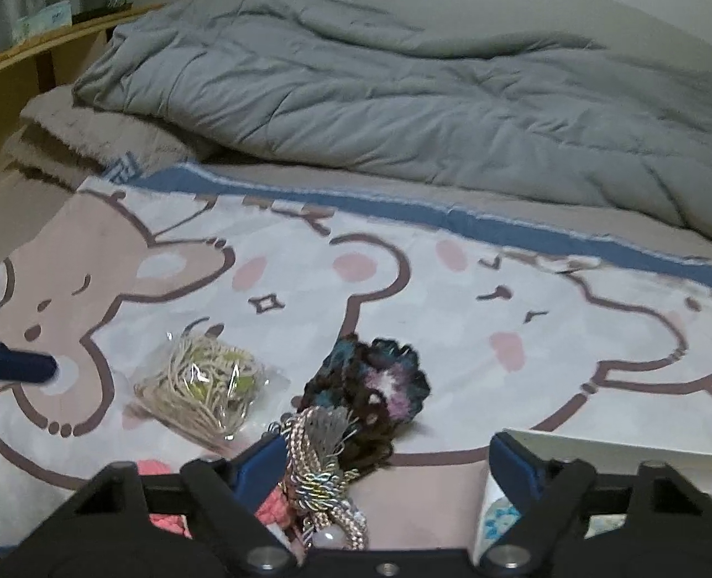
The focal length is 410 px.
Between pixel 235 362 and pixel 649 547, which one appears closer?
pixel 649 547

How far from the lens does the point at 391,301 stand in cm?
37.7

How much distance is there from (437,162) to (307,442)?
0.507 metres

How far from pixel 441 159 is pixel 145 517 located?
2.023 feet

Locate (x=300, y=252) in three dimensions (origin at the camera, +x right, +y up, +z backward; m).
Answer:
(-0.058, 0.038, -0.429)

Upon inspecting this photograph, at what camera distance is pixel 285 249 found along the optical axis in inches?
17.09

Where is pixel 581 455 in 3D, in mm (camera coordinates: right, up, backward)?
(141, -102, -215)

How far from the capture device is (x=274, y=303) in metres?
0.376

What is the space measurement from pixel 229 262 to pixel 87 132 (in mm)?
463

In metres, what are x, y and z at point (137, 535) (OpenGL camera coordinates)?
(-0.038, -0.040, -0.053)

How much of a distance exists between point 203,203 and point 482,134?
41.9 cm

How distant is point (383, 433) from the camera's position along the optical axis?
0.249 meters

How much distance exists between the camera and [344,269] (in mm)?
410

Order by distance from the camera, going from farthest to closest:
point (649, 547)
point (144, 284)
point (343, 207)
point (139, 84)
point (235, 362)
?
point (139, 84)
point (343, 207)
point (144, 284)
point (235, 362)
point (649, 547)

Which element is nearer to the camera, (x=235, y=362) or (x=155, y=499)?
(x=155, y=499)

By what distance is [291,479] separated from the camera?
0.674 ft

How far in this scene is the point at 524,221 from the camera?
518 mm

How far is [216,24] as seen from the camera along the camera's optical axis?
0.735 m

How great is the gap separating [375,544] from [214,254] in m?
0.338

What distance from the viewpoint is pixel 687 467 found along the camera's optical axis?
0.194 meters

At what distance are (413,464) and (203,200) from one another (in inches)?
16.55

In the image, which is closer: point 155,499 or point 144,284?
point 155,499

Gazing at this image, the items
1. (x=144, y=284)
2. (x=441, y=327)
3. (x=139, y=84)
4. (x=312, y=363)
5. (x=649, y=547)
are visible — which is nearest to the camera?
(x=649, y=547)
